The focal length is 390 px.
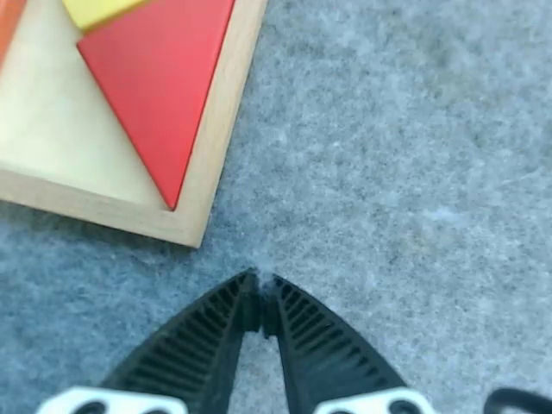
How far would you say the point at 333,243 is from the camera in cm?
13.8

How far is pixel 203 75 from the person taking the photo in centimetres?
13.5

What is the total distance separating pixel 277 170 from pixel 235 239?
0.095 ft

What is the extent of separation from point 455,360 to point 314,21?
0.132m

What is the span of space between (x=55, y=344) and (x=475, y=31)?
18.9 centimetres

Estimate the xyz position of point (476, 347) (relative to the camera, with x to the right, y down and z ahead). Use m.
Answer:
(0.066, 0.048, 0.135)

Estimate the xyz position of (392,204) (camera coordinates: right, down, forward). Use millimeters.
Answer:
(39, -1, 140)

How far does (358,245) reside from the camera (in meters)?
0.138

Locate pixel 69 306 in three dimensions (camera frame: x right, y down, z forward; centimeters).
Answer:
(-7.3, 3.3, 13.1)

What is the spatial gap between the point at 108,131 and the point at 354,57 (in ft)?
0.307

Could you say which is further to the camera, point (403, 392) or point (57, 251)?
point (57, 251)

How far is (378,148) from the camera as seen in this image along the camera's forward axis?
0.142m

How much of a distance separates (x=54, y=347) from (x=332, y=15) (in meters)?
0.154

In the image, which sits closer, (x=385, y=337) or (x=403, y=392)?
(x=403, y=392)

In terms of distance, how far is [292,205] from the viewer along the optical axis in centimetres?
13.9

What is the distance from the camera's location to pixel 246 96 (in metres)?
0.144

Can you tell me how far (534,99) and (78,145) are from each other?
16.8 cm

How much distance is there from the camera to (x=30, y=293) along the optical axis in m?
0.131

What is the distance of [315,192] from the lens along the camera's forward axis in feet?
0.459

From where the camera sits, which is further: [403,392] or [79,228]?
[79,228]

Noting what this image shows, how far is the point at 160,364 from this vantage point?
0.087 metres
